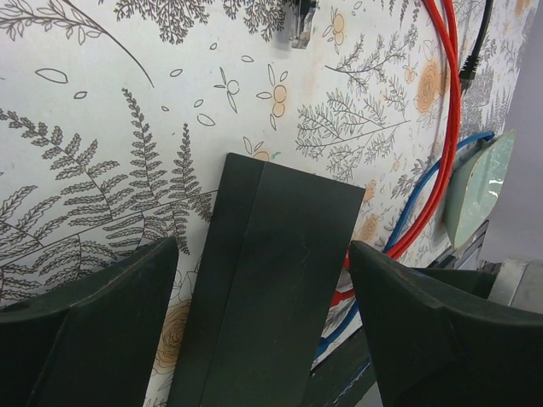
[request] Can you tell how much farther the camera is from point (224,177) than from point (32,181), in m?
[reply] 0.054 m
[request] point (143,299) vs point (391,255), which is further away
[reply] point (391,255)
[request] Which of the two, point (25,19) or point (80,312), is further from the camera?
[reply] point (25,19)
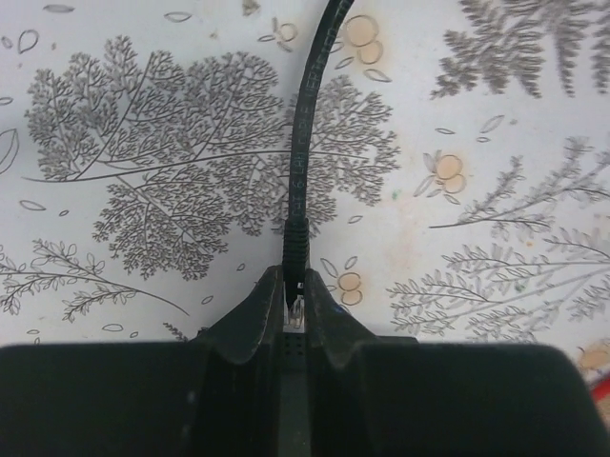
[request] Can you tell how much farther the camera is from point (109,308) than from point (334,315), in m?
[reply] 0.064 m
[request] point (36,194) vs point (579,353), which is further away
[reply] point (579,353)
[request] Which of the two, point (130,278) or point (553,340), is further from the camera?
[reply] point (553,340)
